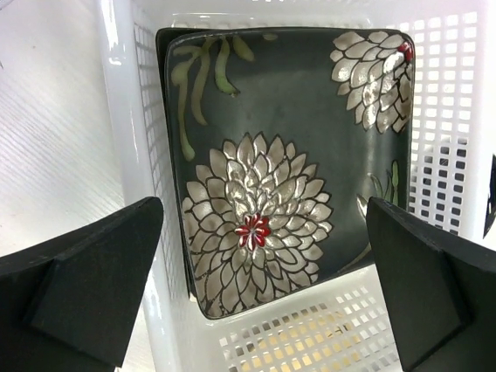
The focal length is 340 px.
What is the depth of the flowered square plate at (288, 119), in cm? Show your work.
Physical size ~ 18.7 cm
Edge pixels: (288, 28), (295, 290)
Apparent size = sqrt((295 - 288)**2 + (290 - 28)**2) = 262 px
Distance = focal length * physical size / apparent size = 340 * 18.7 / 262 = 24.3 cm
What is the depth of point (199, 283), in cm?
22.5
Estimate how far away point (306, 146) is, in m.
0.24
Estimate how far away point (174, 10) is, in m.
0.23
